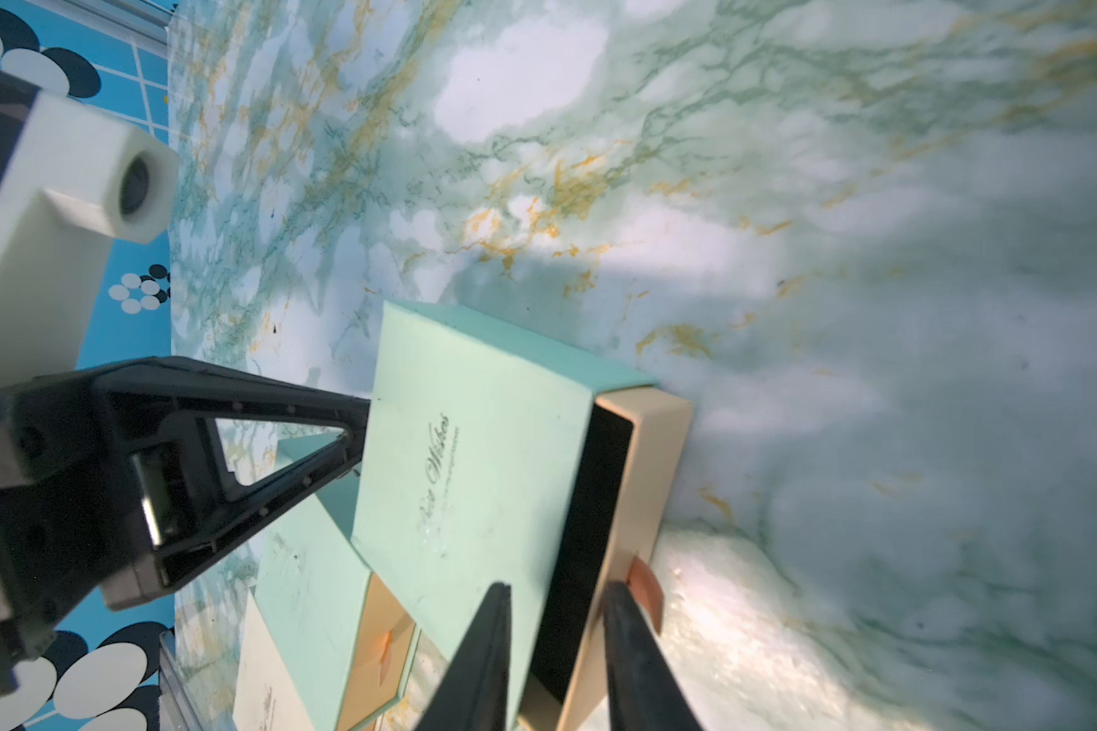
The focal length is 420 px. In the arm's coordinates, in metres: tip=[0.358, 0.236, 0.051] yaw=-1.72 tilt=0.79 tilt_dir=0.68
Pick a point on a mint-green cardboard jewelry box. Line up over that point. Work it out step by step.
Mint-green cardboard jewelry box: pixel (486, 394)
Spot straight below the gripper: (547, 607)
Gap right in the image ~ -0.024 m
Gap up in the image ~ 0.044 m
Image right, in the arm's axes = (cos(yaw), sin(yaw)) = (cos(-1.72), sin(-1.72)) = (-0.149, -0.989)
Image up, in the arm's axes = (-sin(yaw), cos(yaw)) = (0.989, -0.149)
Move = gap right * image right + gap up * image up = -0.024 * (-0.149, -0.989) + 0.044 * (0.989, -0.149) = (0.047, 0.017) m
Target = tip + move = (0.358, 0.236) + (0.047, 0.017) = (0.405, 0.253) m
Length of the move = sqrt(0.047**2 + 0.017**2) = 0.050 m
Lined up to begin with (within 0.02 m)? 0.050 >= 0.02, so no
